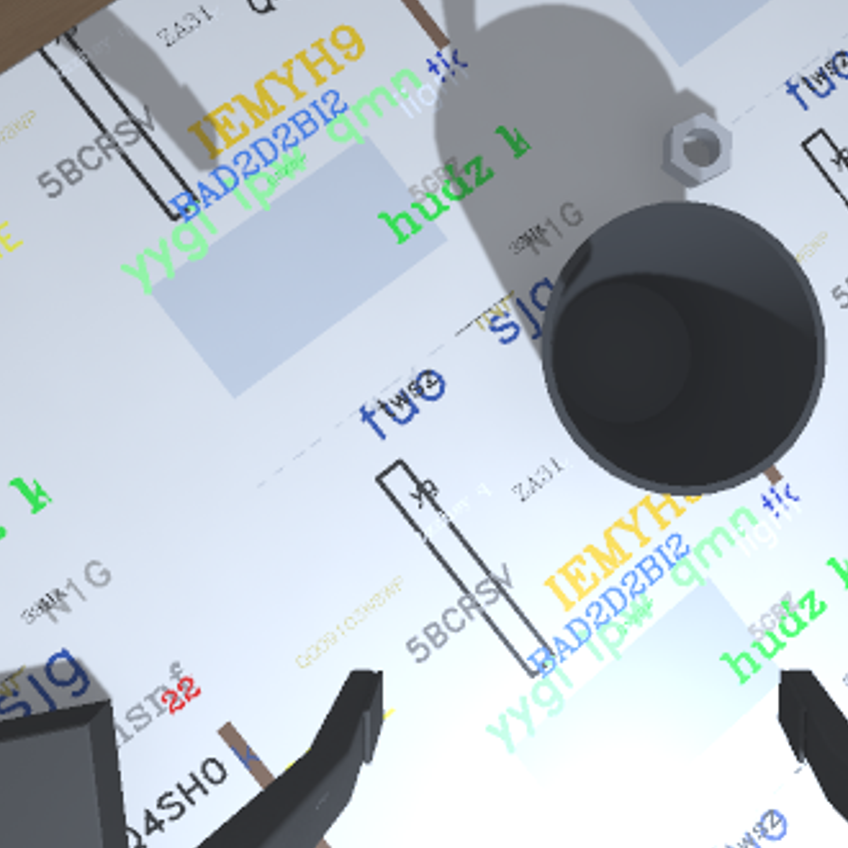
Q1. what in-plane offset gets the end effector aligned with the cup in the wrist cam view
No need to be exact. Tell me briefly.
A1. It needs 5 centimeters right and 5 centimeters up.

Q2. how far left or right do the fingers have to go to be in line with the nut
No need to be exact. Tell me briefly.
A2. My estimate is 6 centimeters right.

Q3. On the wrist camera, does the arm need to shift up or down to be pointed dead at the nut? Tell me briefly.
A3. Shift up, then it points at the nut.

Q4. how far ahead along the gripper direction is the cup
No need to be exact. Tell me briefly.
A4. About 17 centimeters, forward only.

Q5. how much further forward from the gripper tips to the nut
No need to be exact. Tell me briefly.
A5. The nut: 18 centimeters.

